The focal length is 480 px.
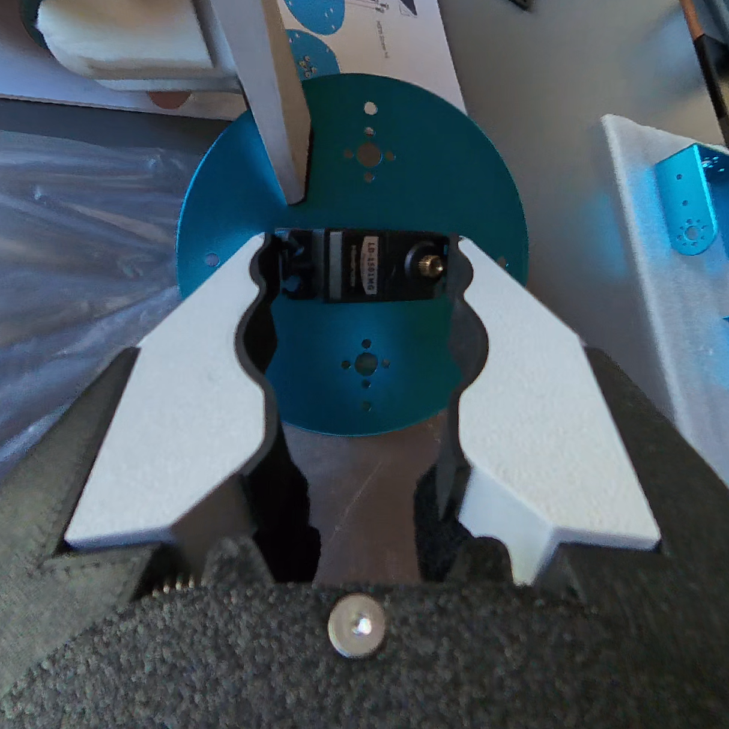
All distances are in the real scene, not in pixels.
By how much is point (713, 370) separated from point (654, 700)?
0.28m

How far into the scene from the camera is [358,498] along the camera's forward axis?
0.570ft

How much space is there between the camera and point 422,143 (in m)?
0.15

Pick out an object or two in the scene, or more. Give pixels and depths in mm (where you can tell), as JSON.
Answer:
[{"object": "black servo", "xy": [352, 264], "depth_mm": 136}, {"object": "white foam tray", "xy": [665, 339], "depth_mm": 257}, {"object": "clear plastic bag", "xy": [41, 245]}, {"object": "blue round metal plate", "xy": [352, 376], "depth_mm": 159}]

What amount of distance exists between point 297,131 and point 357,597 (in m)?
0.12

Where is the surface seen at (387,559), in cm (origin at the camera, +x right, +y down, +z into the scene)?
(0.8, 6.3, 17.5)

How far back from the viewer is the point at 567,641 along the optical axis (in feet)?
0.17

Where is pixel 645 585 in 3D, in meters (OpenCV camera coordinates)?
(0.033, 0.025, 0.061)

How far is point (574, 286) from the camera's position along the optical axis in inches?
9.43

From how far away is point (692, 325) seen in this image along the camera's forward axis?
0.27 metres

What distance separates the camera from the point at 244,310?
0.10 metres

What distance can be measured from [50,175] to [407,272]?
115mm

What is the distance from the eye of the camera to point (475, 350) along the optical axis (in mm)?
97

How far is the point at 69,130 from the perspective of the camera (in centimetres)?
14.8

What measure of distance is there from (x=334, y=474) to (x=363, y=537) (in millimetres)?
22
